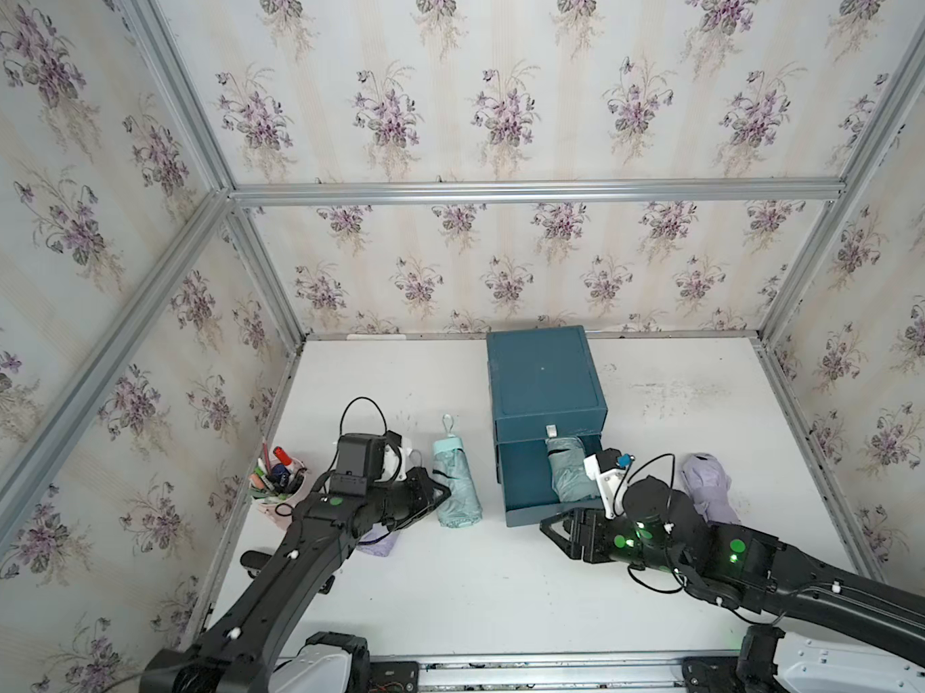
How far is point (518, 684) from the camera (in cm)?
76.1
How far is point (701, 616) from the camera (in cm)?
82.1
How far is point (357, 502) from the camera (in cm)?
60.5
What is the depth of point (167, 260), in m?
0.793
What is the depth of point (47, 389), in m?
0.611
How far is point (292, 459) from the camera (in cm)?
88.1
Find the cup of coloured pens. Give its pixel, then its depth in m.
(273, 470), 0.877 m
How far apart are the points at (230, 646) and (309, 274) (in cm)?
87.8
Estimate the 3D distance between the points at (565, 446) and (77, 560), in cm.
71.4
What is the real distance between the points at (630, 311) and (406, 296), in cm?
55.3
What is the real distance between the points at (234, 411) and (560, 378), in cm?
67.3
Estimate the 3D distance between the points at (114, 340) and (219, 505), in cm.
40.4
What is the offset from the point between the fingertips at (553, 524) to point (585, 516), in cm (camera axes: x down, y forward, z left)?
-3.3, -7.7, -3.6
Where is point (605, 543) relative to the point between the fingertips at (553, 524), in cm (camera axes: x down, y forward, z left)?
-0.2, -9.1, -5.9
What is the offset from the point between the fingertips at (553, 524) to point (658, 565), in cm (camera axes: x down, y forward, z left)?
1.1, -13.3, -11.4
